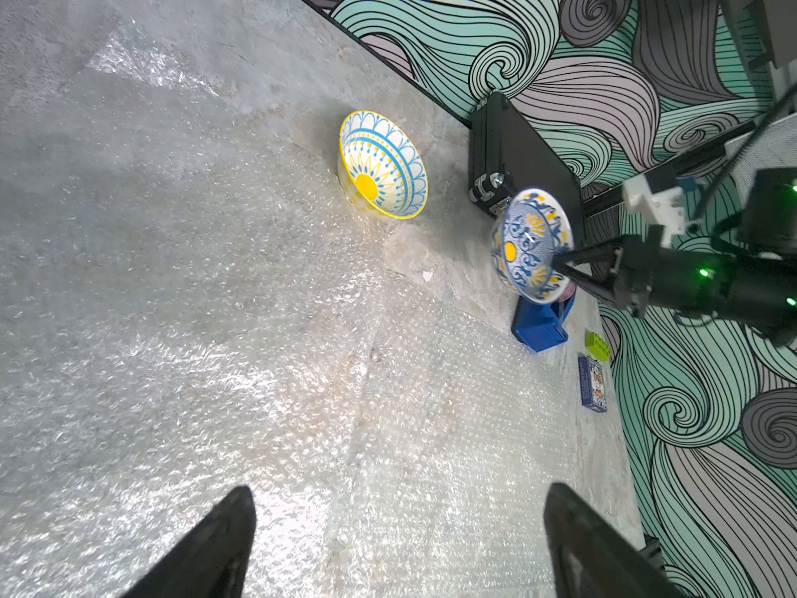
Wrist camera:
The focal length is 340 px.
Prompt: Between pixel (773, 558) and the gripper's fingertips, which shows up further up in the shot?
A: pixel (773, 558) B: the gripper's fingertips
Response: B

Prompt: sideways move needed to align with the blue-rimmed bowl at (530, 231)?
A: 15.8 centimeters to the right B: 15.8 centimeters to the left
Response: A

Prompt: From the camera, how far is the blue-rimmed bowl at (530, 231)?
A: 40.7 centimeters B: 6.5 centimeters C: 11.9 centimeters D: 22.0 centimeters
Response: A

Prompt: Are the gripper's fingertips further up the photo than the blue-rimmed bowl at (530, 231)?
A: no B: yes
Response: A

